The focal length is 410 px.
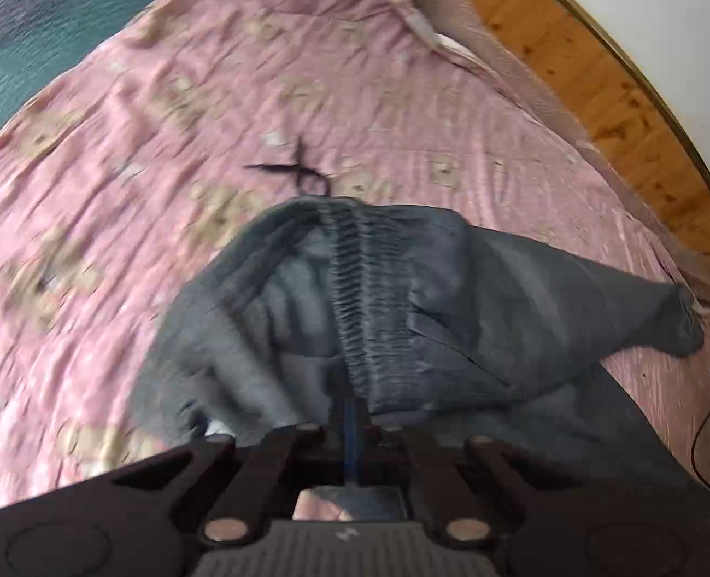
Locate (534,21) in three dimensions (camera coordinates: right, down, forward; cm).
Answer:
(28.0, -42.4, 50.0)

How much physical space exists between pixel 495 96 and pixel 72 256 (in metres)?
0.616

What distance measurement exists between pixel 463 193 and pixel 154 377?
1.166 ft

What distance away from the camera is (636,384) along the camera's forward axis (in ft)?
1.669

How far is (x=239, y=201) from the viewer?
0.938 ft

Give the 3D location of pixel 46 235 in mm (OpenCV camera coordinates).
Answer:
(-193, -37, 204)

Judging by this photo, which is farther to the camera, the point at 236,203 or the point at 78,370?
the point at 236,203

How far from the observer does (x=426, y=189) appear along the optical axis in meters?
0.398

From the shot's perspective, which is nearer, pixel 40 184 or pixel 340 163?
pixel 40 184

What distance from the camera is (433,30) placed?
49.7cm

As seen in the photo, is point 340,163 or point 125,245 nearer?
point 125,245

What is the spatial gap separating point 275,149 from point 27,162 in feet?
0.660

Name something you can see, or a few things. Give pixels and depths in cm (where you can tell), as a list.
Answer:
- gathered cuff [682,321]
- dark drawstring [299,170]: 32.6 cm

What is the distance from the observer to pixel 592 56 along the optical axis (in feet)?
1.676

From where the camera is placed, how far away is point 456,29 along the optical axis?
51.1cm

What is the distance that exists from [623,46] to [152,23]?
2.332ft

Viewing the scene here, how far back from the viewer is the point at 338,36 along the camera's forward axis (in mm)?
450

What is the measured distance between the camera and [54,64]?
0.260 m
